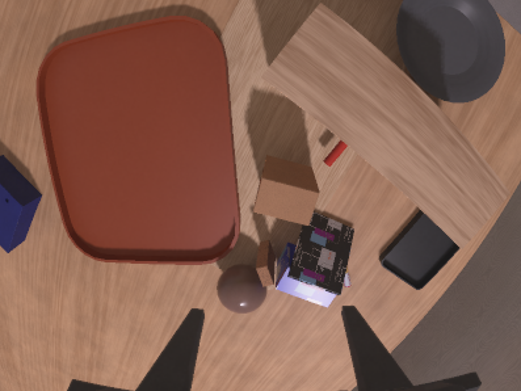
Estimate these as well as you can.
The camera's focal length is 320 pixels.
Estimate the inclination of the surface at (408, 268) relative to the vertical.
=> 89°.
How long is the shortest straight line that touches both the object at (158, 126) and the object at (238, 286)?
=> 1.4 centimeters.
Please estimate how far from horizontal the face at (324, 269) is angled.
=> 50°.
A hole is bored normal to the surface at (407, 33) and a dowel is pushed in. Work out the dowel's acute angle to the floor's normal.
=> 28°.
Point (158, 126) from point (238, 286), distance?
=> 21.8 centimeters.
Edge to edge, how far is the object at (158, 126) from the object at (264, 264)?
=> 2.9 centimeters.
